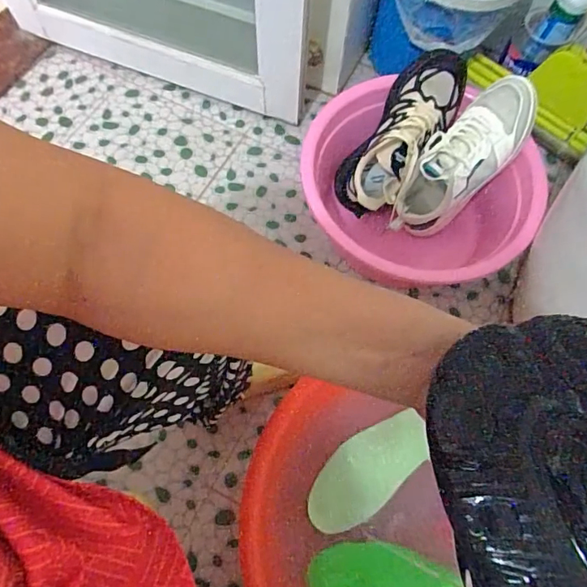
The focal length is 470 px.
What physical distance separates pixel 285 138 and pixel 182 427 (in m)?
0.615

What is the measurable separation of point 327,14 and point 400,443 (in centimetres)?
78.3

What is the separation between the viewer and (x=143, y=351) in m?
0.331

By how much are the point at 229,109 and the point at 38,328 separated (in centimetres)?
80.0

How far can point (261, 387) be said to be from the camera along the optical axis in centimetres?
75.4

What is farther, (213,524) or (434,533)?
(213,524)

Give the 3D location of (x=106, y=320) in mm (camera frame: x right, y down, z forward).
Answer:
(-108, 16, 273)

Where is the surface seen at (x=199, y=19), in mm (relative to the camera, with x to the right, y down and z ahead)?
(-171, -500, 861)

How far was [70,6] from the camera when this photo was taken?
94.0 centimetres

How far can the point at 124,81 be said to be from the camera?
3.366 ft

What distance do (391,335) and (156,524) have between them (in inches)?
12.02

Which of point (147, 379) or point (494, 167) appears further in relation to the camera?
point (494, 167)

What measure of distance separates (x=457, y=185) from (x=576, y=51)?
0.368m

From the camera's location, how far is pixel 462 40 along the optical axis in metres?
0.890

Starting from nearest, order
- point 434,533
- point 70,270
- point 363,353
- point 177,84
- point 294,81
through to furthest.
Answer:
1. point 70,270
2. point 363,353
3. point 434,533
4. point 294,81
5. point 177,84

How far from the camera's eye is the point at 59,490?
371 millimetres

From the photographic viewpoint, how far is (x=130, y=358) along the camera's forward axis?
33.3cm

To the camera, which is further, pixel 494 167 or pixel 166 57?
pixel 166 57

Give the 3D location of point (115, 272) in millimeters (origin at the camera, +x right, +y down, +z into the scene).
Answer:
(-93, -11, 247)

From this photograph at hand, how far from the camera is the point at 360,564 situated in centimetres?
63.0

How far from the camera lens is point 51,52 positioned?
1.060 metres

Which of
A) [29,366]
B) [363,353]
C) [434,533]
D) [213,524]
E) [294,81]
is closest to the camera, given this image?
[363,353]

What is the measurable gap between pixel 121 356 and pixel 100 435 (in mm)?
92
